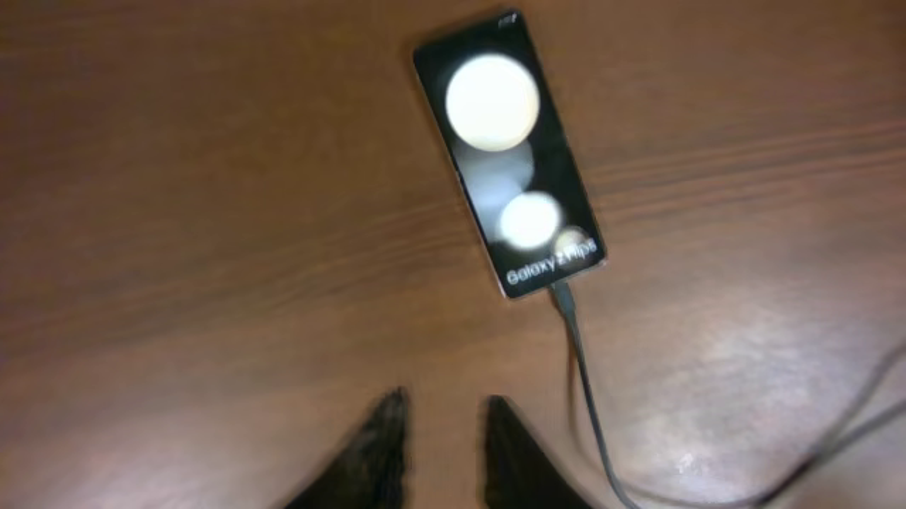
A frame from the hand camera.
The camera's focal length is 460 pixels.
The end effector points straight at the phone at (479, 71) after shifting one centimetre right and five centimetres up.
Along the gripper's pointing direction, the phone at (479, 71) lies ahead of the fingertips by twenty-two centimetres.
